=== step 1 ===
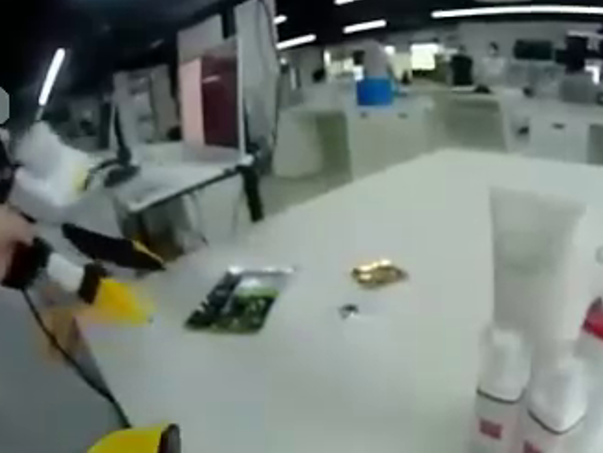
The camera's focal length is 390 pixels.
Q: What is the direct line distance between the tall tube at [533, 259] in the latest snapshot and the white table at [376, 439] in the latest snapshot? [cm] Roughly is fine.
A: approximately 19 cm
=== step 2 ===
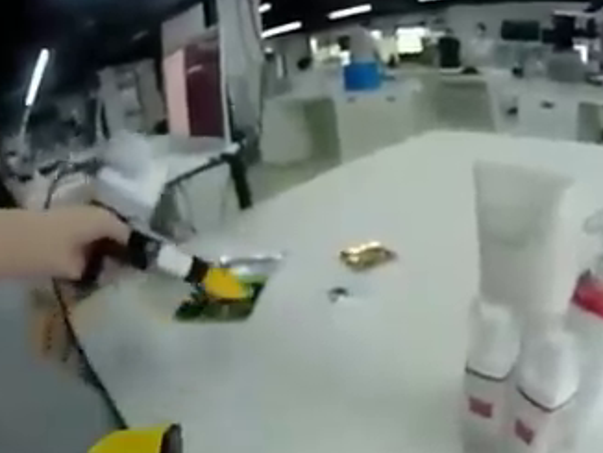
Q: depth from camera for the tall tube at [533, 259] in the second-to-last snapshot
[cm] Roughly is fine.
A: approximately 20 cm
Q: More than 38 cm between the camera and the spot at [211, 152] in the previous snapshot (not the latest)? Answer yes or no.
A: yes
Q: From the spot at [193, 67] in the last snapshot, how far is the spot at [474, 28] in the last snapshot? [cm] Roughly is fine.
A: approximately 443 cm
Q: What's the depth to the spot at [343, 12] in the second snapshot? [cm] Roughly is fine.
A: approximately 458 cm
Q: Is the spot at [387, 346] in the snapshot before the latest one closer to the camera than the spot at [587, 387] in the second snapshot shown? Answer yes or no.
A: no
